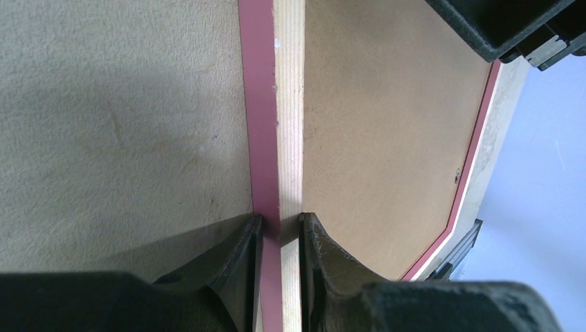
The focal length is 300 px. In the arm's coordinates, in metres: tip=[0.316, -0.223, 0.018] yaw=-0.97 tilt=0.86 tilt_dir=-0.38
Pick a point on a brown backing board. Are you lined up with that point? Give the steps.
Brown backing board: at (395, 72)
Where the gripper would land if lowered vertically: (281, 219)
Error right in the picture: about 0.117 m
Error up in the picture: about 0.063 m
Picture right, in the arm's axes = (cos(yaw), sin(yaw)) = (cos(-0.97), sin(-0.97)) = (0.565, -0.825)
Picture up, in the arm's axes = (-sin(yaw), cos(yaw)) = (0.825, 0.565)
Move = error right * picture right + error up * picture up = 0.117 * (0.565, -0.825) + 0.063 * (0.825, 0.565) = (0.118, -0.061) m
Target = tip + move = (0.316, -0.223) + (0.118, -0.061) = (0.434, -0.284) m
Length of the move = sqrt(0.118^2 + (-0.061)^2) = 0.133 m
Lined up (within 0.02 m)? 0.133 >= 0.02, so no
